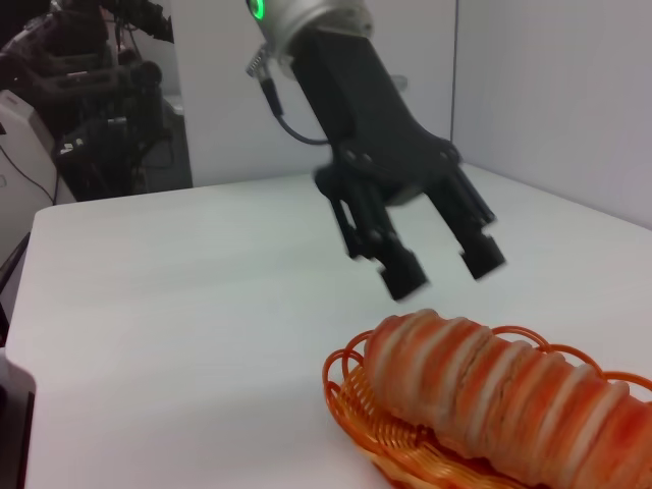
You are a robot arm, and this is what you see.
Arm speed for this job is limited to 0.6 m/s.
How far away does the surface at 139,291 sit from the point where this was shot?
21.7 inches.
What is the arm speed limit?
The arm speed limit is 0.6 m/s.
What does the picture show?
A black robot gripper is above a white table, near an orange woven basket holding a ridged, bread-like item with orange and cream stripes.
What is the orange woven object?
Basket
Please compare the bread at pixel 489,387 and the surface at 528,258 and say which is nearer to the camera.
The bread at pixel 489,387.
Let me know how far beyond the basket at pixel 377,429 the surface at 504,33 sits along the viewing direction.
20.2 inches.
What's the depth of the surface at 182,443 in this frame?
13.6 inches.
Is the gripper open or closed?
It is open.
